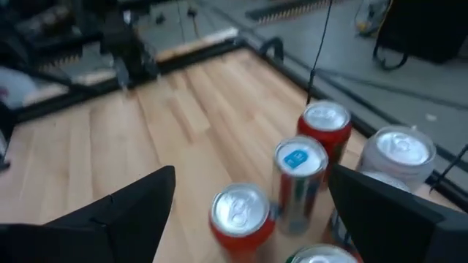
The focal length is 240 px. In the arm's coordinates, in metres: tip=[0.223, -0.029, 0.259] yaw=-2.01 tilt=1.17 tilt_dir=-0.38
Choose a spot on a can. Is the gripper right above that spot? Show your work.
Can: pixel (301, 159)
Going straight down, the gripper lands: below the picture
Error right in the picture ~ 0.044 m
Error up in the picture ~ 0.083 m
Picture right, in the arm's axes = (cos(yaw), sin(yaw)) = (cos(-2.01), sin(-2.01)) = (-0.425, -0.905)
Picture up, in the arm's axes = (-sin(yaw), cos(yaw)) = (0.905, -0.425)
Move = error right * picture right + error up * picture up = 0.044 * (-0.425, -0.905) + 0.083 * (0.905, -0.425) = (0.056, -0.075) m
Target = tip + move = (0.223, -0.029) + (0.056, -0.075) = (0.279, -0.104) m
Length of the move = sqrt(0.056**2 + (-0.075)**2) = 0.094 m
Lined up (within 0.02 m)? 0.094 >= 0.02, so no
